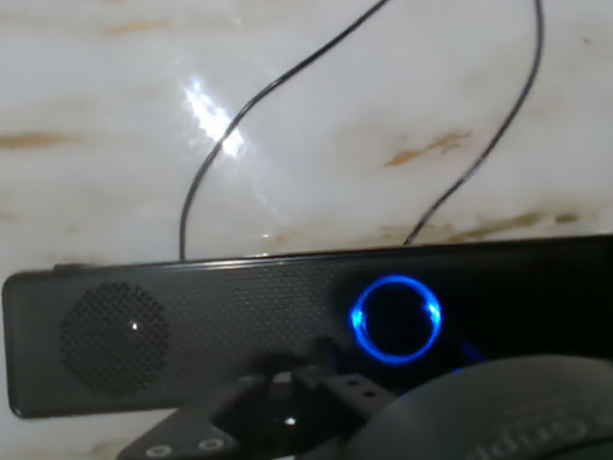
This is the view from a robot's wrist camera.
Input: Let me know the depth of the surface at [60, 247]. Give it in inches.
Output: 11 in.
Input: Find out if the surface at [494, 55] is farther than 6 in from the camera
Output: Yes.
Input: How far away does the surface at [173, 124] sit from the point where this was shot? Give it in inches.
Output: 11 in.
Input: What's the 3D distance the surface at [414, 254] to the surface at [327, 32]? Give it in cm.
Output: 12 cm.
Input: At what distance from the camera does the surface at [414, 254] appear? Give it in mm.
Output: 236 mm.
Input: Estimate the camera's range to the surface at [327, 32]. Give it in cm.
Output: 29 cm.
